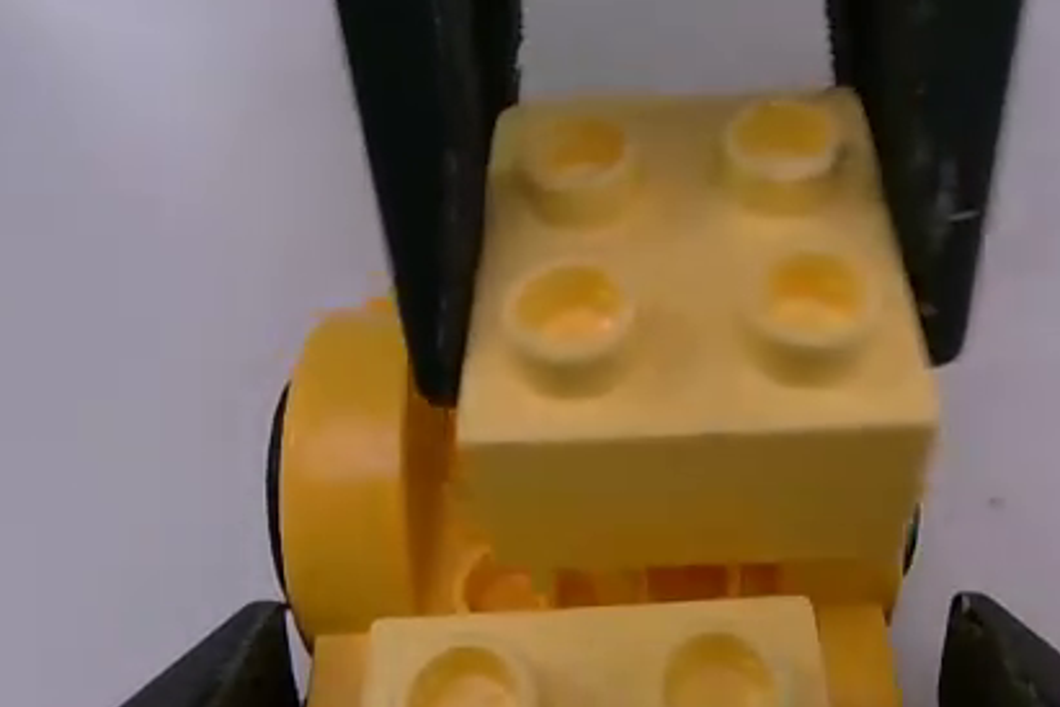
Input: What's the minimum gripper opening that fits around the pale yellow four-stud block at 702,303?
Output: 33 millimetres
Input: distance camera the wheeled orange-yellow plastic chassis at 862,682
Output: 83 millimetres
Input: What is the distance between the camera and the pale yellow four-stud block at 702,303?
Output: 75 millimetres
